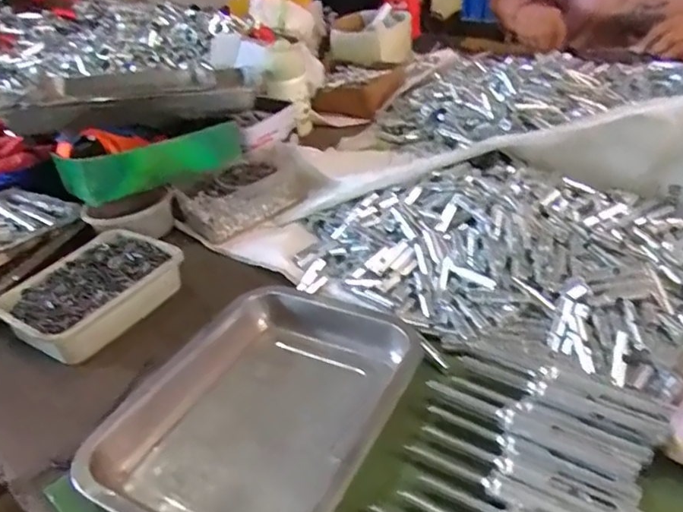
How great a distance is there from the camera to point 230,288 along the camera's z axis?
63.7cm

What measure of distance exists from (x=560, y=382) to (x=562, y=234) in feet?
0.615

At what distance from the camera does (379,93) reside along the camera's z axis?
3.363 feet

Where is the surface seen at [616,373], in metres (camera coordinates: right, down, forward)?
(0.218, 0.094, 0.464)

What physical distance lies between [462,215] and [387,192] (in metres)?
0.094

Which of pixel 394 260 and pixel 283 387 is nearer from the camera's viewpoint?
pixel 283 387

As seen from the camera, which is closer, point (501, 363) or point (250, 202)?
point (501, 363)

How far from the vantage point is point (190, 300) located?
617 millimetres

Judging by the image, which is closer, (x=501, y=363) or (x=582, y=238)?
(x=501, y=363)

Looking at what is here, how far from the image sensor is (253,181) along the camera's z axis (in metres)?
0.723

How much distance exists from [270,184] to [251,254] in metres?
0.121

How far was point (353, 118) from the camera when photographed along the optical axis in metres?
1.027

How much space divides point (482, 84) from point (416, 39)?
1.745ft

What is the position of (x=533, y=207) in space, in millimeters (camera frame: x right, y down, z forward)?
(197, -50, 601)

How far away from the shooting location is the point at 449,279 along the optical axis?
56.3 cm

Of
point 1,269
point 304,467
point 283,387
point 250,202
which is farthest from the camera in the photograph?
point 250,202

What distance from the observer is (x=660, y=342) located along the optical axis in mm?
484

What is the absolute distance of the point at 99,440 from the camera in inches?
16.10

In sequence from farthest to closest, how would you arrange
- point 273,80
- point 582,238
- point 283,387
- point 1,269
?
point 273,80, point 1,269, point 582,238, point 283,387

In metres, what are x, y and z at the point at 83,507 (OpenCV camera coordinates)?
(-0.189, 0.185, 0.395)

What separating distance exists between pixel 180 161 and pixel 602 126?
1.720 feet

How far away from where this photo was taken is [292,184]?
0.758 m

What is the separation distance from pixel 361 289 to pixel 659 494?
0.990 ft
